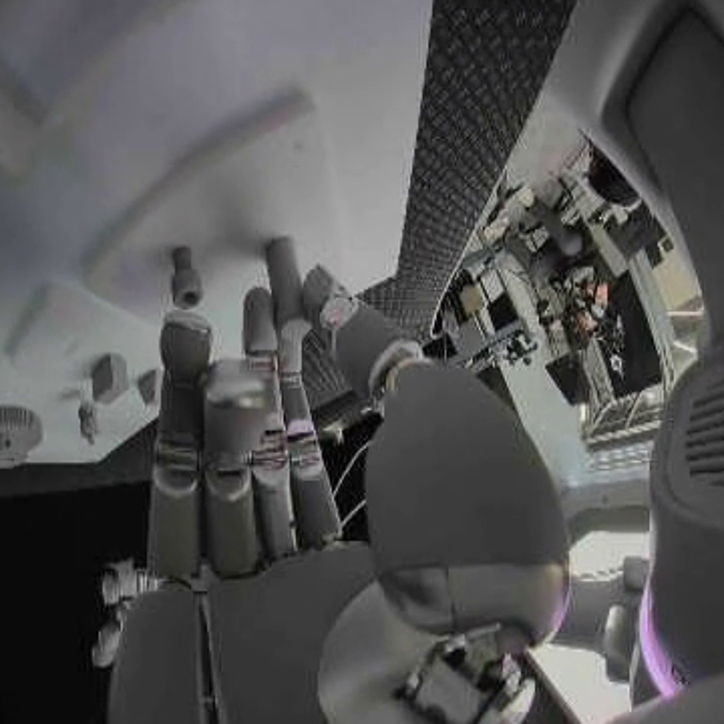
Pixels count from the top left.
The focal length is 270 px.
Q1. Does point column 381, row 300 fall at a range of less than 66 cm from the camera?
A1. yes

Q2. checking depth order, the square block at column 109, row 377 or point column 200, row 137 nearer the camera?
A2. point column 200, row 137

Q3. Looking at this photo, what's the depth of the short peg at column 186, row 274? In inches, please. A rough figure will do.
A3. around 4 in

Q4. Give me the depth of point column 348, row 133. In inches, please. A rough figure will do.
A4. around 4 in

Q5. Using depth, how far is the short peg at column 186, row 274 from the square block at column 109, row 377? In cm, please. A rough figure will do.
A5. around 8 cm

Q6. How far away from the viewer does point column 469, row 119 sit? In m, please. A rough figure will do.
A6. around 0.13 m

